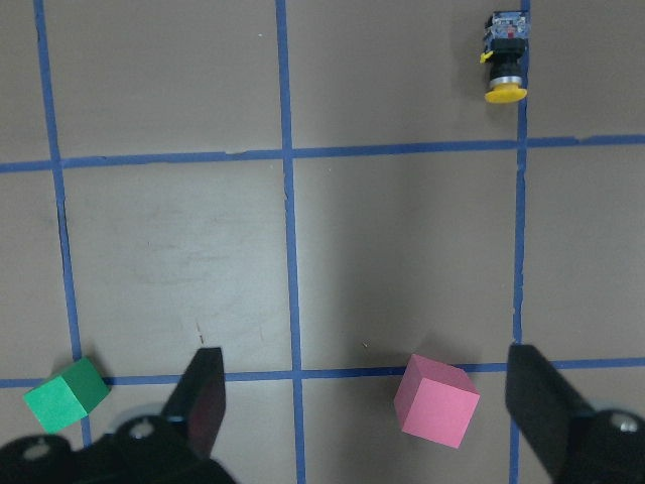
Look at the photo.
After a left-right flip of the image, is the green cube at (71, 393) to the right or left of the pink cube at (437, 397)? right
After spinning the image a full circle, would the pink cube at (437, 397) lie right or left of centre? right
